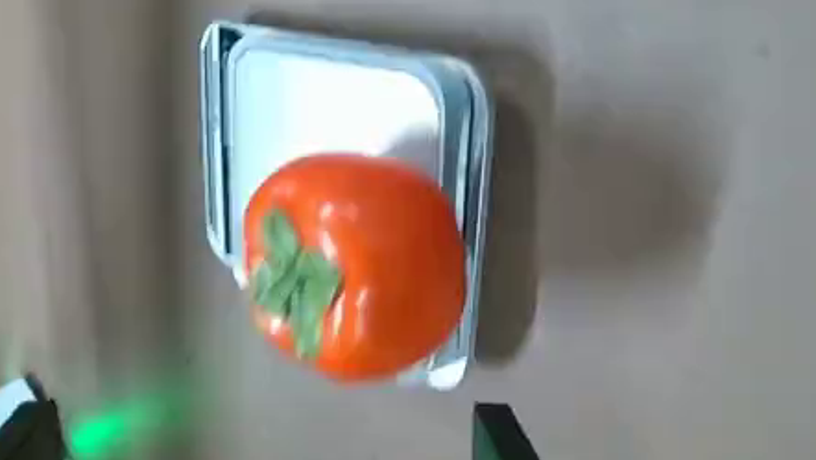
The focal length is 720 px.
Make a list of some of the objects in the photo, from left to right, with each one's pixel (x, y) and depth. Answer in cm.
- silver metal tray: [270, 98]; 34.8 cm
- red tomato: [355, 265]; 22.7 cm

